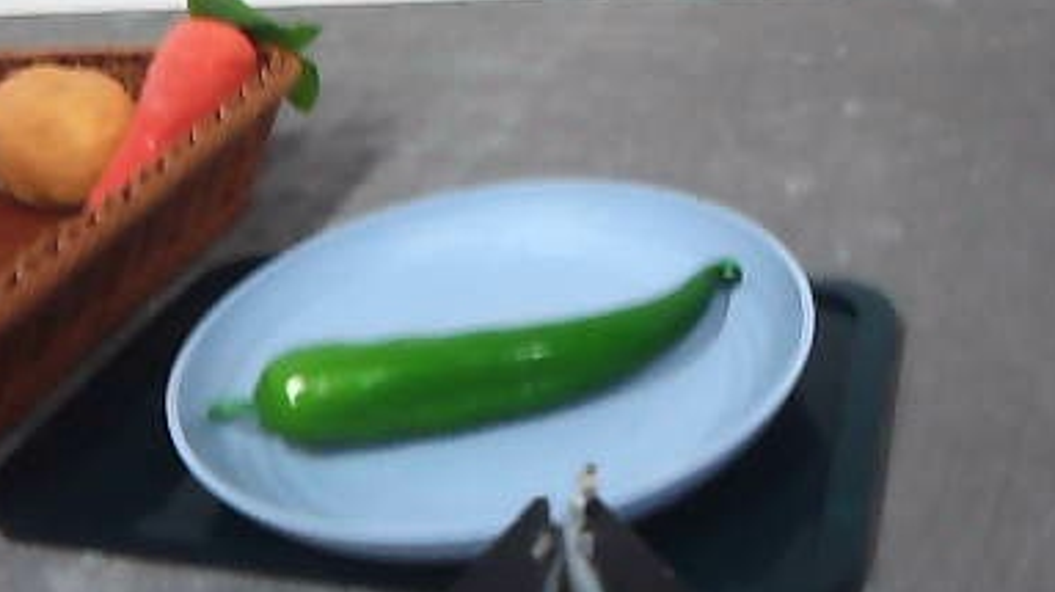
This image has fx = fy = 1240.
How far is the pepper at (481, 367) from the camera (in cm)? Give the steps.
True size ≈ 15.3 cm
Edges: (214, 422), (697, 324)
Size in pixels = √((697 − 214)² + (422 − 324)²) = 493 px
Depth = focal length × true size ÷ size in pixels = 1240 × 15.3 ÷ 493 = 38.5 cm
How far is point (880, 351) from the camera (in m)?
0.393
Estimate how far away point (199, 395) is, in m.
0.386
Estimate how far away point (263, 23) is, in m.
0.548
